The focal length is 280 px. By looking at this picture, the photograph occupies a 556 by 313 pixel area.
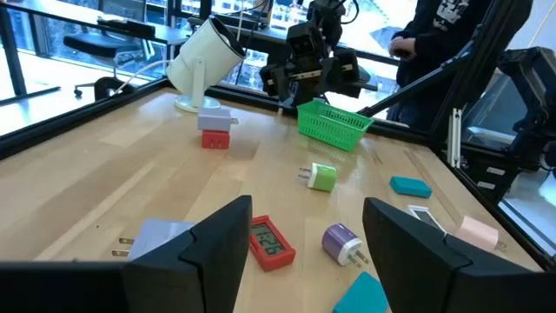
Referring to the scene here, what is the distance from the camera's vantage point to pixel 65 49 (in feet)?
10.658

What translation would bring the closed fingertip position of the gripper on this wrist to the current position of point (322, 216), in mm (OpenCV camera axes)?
(47, 58, 269)

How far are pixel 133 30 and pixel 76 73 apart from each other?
199.5cm

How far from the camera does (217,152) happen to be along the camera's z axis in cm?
47.7

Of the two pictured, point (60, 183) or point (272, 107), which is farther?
point (272, 107)

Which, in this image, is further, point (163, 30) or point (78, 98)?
point (78, 98)

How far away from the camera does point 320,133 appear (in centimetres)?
61.1

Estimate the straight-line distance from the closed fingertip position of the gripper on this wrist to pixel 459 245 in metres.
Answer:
0.054

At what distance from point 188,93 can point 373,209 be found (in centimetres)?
57.8

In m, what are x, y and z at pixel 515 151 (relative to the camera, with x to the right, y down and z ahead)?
(0.622, -0.021, 0.737)

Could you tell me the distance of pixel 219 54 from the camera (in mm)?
562

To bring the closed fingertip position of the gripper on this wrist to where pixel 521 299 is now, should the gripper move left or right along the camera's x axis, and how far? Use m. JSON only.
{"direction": "right", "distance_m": 0.027}

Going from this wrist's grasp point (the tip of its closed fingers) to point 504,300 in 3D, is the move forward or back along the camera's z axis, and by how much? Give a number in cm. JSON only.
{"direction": "back", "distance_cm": 6.3}

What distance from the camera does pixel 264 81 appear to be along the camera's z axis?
0.571m

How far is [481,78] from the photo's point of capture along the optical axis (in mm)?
661

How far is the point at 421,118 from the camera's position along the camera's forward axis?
0.801m

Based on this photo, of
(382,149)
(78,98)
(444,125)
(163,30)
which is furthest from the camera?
(78,98)

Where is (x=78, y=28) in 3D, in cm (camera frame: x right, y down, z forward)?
(-188.7, -122.5, 260.0)

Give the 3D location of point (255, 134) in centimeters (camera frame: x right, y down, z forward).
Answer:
(-5.1, -5.2, 58.0)

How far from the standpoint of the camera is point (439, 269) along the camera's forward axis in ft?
0.204

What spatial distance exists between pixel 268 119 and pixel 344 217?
360 millimetres

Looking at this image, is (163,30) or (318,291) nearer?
(318,291)

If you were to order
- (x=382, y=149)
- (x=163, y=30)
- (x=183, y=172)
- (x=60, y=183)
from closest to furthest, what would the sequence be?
(x=60, y=183), (x=183, y=172), (x=382, y=149), (x=163, y=30)

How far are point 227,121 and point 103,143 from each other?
0.191m

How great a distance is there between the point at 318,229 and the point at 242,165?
0.552ft

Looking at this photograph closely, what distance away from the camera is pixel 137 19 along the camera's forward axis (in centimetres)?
260.8

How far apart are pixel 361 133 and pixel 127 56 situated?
2.681m
